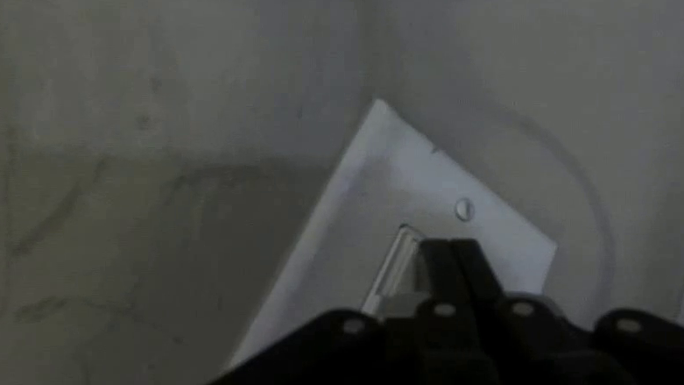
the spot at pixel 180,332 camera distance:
16.3 centimetres
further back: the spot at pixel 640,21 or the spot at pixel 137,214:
the spot at pixel 640,21
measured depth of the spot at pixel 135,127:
16.1 centimetres
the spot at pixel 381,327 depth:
12.5 centimetres
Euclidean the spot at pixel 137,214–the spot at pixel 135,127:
2.2 centimetres
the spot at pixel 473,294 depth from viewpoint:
14.0 centimetres
